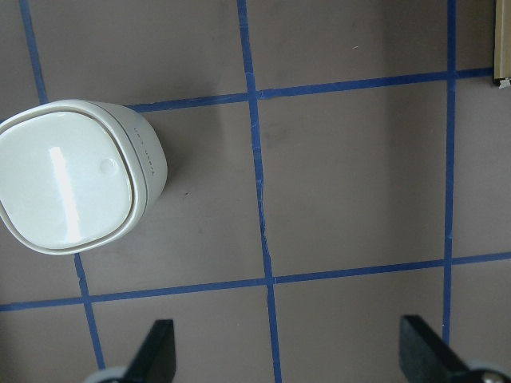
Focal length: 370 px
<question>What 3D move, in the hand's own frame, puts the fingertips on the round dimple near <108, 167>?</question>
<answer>left: 13.9cm; up: 6.5cm; forward: 16.1cm</answer>
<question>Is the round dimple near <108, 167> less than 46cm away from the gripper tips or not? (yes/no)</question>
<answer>yes</answer>
